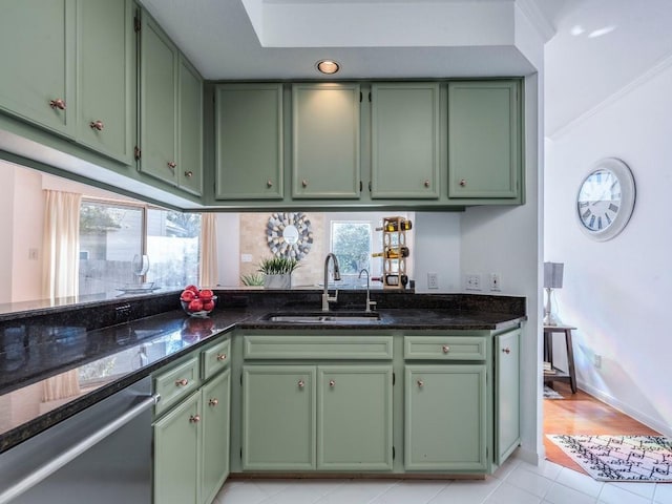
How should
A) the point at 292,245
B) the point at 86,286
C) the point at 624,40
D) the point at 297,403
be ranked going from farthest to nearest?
the point at 292,245
the point at 86,286
the point at 624,40
the point at 297,403

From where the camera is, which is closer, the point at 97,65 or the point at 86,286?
the point at 97,65

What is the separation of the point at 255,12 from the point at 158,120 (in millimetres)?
721

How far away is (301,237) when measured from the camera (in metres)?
6.00

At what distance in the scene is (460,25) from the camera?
180cm

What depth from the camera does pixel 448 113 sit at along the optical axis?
212 centimetres

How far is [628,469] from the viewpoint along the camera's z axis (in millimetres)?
1995

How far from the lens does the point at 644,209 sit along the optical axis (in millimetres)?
2600

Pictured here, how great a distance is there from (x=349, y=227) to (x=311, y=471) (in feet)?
14.9

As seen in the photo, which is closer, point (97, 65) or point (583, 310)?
point (97, 65)

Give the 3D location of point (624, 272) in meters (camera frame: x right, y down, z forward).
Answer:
(2.35, 0.17, 2.78)

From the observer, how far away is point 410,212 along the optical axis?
258 centimetres

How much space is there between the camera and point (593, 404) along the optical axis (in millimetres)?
2928

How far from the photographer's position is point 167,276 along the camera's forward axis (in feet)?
17.0

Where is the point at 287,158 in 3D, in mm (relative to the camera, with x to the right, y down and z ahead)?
(-306, -589, 2143)

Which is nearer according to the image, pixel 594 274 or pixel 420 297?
pixel 420 297

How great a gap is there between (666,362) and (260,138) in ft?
10.4

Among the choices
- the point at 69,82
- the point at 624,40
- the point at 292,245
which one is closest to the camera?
the point at 69,82

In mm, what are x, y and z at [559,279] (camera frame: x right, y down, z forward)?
(2073, 259, 3176)

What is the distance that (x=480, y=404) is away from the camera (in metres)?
1.83

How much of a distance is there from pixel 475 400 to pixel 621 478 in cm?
99

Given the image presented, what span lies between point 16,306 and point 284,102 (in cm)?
170

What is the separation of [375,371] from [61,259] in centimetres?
401
